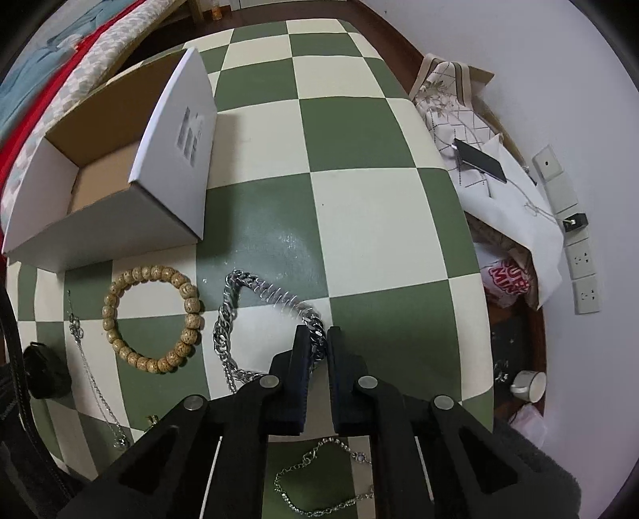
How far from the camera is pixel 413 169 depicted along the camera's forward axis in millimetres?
155

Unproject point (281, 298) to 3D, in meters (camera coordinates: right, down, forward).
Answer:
(-0.020, 0.015, 0.133)

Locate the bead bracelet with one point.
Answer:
(152, 319)

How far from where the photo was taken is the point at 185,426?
0.170 feet

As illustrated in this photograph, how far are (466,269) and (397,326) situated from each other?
6.2cm

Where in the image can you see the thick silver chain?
(264, 294)

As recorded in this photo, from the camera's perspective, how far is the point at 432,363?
0.13m

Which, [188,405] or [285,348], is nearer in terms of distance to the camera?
[188,405]

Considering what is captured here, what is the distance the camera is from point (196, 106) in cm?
11.6

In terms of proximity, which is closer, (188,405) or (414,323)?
(188,405)

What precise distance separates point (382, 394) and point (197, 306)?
107 mm

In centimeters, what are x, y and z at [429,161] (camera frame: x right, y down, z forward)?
(8.3, -8.2, 15.7)

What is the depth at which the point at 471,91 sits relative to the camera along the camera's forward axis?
1.527ft

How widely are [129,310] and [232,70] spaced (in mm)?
242

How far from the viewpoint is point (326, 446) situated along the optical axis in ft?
0.38

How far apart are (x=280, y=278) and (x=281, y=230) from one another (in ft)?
0.09

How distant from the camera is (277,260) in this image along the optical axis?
13.8 cm

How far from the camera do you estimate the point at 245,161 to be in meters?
0.15

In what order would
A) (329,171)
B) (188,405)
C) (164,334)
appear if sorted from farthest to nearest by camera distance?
(329,171)
(164,334)
(188,405)

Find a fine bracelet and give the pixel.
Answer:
(324,479)

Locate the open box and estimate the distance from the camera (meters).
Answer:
(172,168), 0.098 meters
